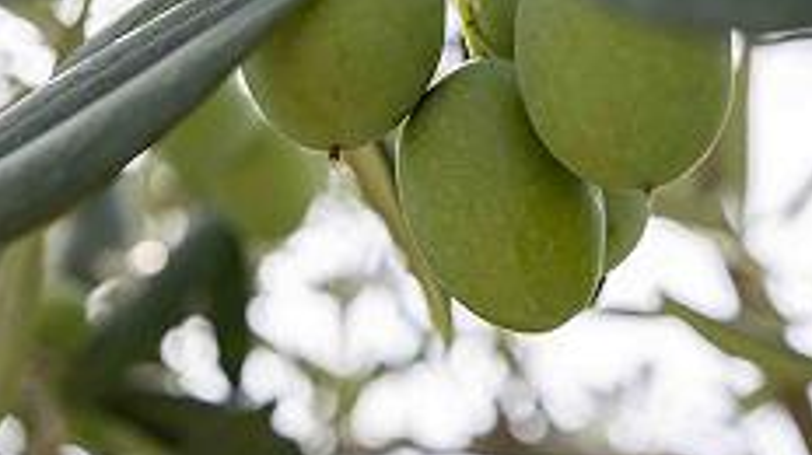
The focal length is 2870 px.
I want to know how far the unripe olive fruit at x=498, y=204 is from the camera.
around 0.266 m
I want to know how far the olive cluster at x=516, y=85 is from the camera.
around 0.270 m
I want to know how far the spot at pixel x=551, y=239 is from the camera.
around 0.268 m
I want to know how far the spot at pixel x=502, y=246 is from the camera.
around 0.267 m
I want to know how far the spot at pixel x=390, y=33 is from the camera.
around 0.259 m
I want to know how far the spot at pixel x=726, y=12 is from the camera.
around 0.195 m
